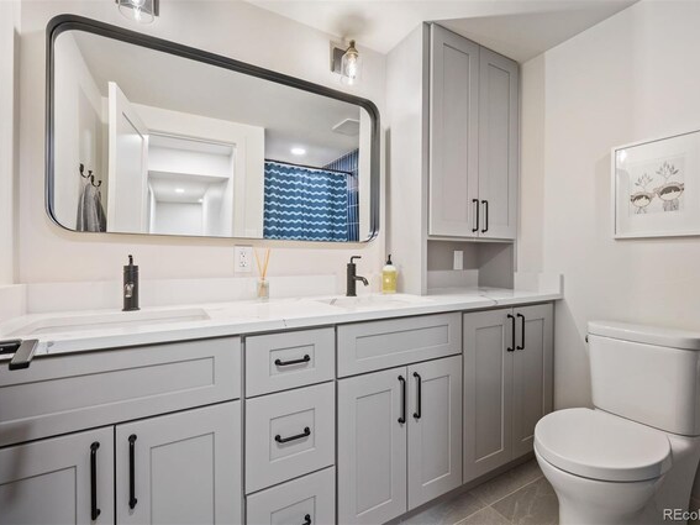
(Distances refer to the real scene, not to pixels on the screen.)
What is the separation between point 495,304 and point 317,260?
92 centimetres

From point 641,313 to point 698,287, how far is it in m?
0.24

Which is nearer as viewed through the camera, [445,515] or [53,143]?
[53,143]

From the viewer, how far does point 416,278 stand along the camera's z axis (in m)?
1.91

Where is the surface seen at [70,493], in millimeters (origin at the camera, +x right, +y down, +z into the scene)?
(-717, 593, 911)

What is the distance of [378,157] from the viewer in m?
2.09

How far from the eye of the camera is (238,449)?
111 cm

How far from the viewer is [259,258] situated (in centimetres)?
175

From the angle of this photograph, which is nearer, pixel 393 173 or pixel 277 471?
pixel 277 471

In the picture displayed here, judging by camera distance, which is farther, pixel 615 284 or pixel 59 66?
pixel 615 284

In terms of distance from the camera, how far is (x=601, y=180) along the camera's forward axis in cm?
185

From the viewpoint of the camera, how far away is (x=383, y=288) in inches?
78.7

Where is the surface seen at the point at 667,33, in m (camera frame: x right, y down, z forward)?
(1.42, -1.02, 1.60)

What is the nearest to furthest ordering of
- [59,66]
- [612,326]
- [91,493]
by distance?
[91,493] < [59,66] < [612,326]

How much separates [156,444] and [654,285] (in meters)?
2.09

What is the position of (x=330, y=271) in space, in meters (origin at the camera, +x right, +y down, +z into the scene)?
(-0.11, 0.05, 1.95)

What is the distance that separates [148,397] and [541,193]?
221cm

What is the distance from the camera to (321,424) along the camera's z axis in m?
1.26

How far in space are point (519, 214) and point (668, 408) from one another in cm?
124

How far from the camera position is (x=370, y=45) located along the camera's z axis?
2.06 metres

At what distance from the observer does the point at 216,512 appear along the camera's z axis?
1.08 m

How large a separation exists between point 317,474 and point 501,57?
2.41m

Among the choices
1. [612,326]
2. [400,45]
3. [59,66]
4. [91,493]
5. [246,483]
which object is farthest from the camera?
[400,45]
